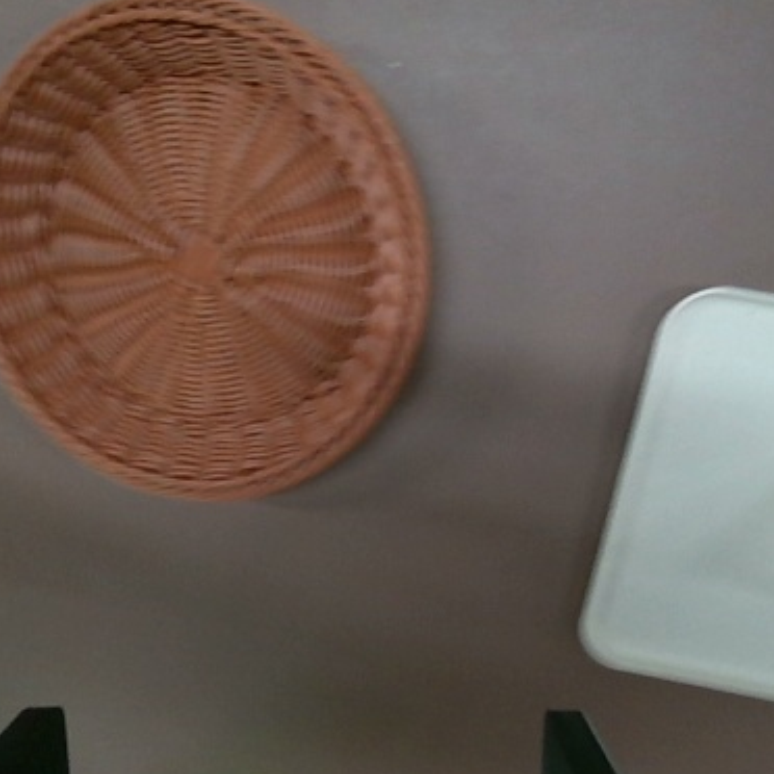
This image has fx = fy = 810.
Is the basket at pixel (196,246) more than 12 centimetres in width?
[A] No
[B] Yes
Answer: [B] Yes
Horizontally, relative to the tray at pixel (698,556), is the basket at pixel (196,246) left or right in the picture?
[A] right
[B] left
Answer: [B] left
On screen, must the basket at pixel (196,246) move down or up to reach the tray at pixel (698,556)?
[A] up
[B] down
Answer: [B] down
